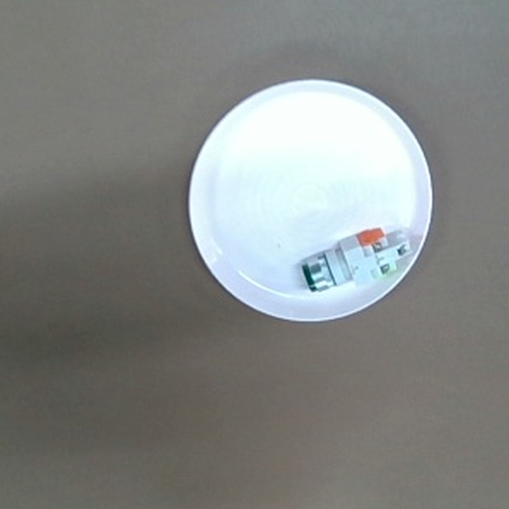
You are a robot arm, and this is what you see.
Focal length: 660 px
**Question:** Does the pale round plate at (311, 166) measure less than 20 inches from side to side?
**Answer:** Yes.

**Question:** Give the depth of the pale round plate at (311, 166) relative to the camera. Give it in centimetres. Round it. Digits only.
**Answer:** 50

